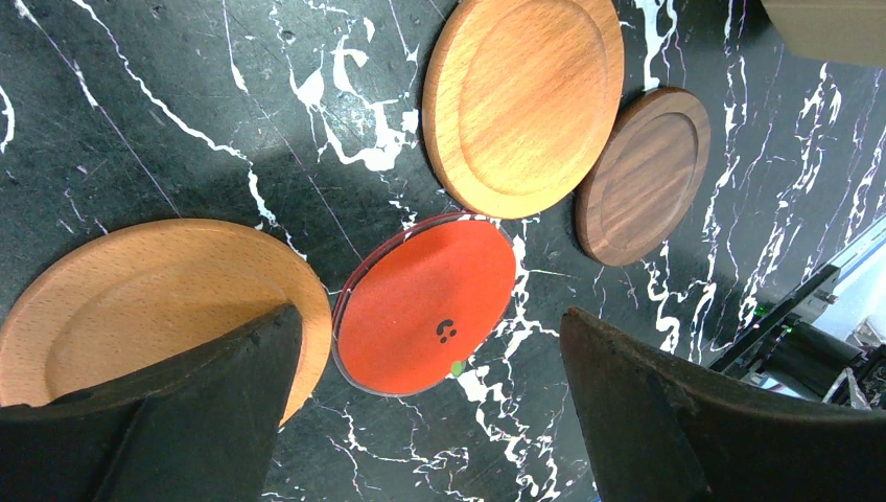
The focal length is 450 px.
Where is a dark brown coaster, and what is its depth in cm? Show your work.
Pixel: (644, 173)
Edges: (598, 260), (691, 94)
Apparent span = √((691 - 598)² + (260 - 94)²) = 190 px
Physical span ≈ 8.7 cm
Distance from the camera = focal length × physical span / apparent span = 450 × 8.7 / 190 = 20.6 cm
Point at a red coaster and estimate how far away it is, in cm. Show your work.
Pixel: (419, 297)
Edges: (344, 375), (500, 231)
Apparent span = √((500 - 344)² + (375 - 231)²) = 212 px
Physical span ≈ 8.6 cm
Distance from the camera = focal length × physical span / apparent span = 450 × 8.6 / 212 = 18.3 cm
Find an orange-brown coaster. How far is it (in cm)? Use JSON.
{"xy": [521, 98], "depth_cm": 16.0}
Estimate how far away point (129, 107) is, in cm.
10.9
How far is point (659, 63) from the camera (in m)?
0.198
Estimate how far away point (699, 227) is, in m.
0.279
